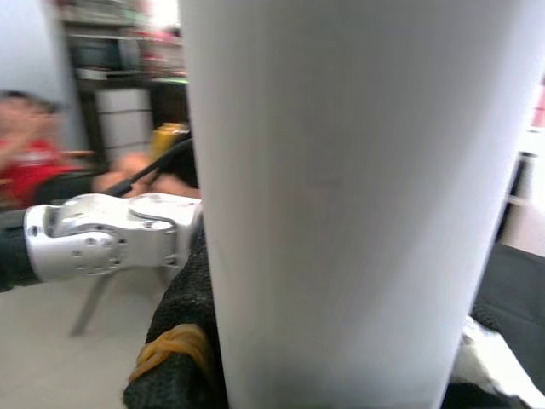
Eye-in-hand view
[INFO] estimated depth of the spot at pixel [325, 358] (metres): 0.058
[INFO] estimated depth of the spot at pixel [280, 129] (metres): 0.045
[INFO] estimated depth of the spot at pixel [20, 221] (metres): 0.233
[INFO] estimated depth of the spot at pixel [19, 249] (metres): 0.227
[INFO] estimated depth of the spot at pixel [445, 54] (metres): 0.040
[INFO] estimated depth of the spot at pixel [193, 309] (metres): 0.069
